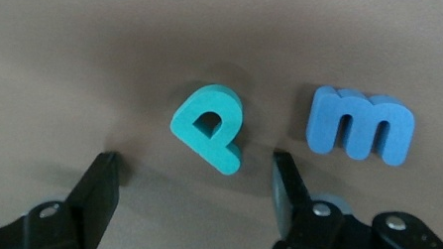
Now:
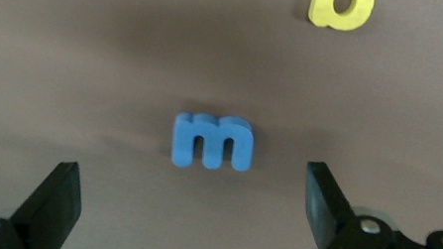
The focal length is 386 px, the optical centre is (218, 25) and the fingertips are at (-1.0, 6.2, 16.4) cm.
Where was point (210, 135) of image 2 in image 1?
[361, 115]
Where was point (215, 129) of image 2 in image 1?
[369, 107]
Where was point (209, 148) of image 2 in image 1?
[358, 132]
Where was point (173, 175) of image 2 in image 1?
[309, 162]
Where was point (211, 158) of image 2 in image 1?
[358, 145]
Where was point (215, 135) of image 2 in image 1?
[368, 115]
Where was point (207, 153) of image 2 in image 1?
[354, 138]
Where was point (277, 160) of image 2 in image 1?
[437, 157]
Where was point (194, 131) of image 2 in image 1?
[342, 108]
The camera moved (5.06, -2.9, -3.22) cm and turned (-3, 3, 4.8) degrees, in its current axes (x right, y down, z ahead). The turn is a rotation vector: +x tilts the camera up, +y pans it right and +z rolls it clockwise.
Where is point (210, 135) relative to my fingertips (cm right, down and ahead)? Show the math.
Match in image 1: (361, 115)
Lens distortion: small
Corrected for the turn = (361, 115) rotated by (3, -3, -4.8) degrees = (343, 81)
Parallax in x = 343 - 210 = 133 px
Pixels from centre = 343 - 218 = 125 px
Depth = (focal length × move right - pixels from centre × move ahead) / parallax = (386 × 5.06 - 125 × (-3.22)) / 133 = (1953.16 - (-402.5)) / 133 = 2355.66 / 133 = 17.7 cm
Right of the camera = (x - centre x) × depth / focal length = (210 - 218) × 17.7 / 386 = -0.4 cm
Down from the camera = (y - centre y) × depth / focal length = (135 - 25) × 17.7 / 386 = 5.0 cm
From the fingertips = (right, down, depth) - fingertips = (-0.4, 5.0, 17.7) - (-1.0, 6.2, 16.4) = (0.6, -1.2, 1.3) cm
Would closing now pinch that exact spot? maybe
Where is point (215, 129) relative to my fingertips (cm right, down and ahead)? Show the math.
Match in image 1: (369, 107)
Lens distortion: small
Corrected for the turn = (369, 107) rotated by (3, -3, -4.8) degrees = (350, 73)
Parallax in x = 350 - 215 = 135 px
Pixels from centre = 350 - 218 = 132 px
Depth = (focal length × move right - pixels from centre × move ahead) / parallax = (386 × 5.06 - 132 × (-3.22)) / 135 = (1953.16 - (-425.04)) / 135 = 2378.2 / 135 = 17.6 cm
Right of the camera = (x - centre x) × depth / focal length = (215 - 218) × 17.6 / 386 = -0.1 cm
Down from the camera = (y - centre y) × depth / focal length = (129 - 25) × 17.6 / 386 = 4.7 cm
From the fingertips = (right, down, depth) - fingertips = (-0.1, 4.7, 17.6) - (-1.0, 6.2, 16.4) = (0.9, -1.5, 1.2) cm
Would closing now pinch that exact spot? maybe
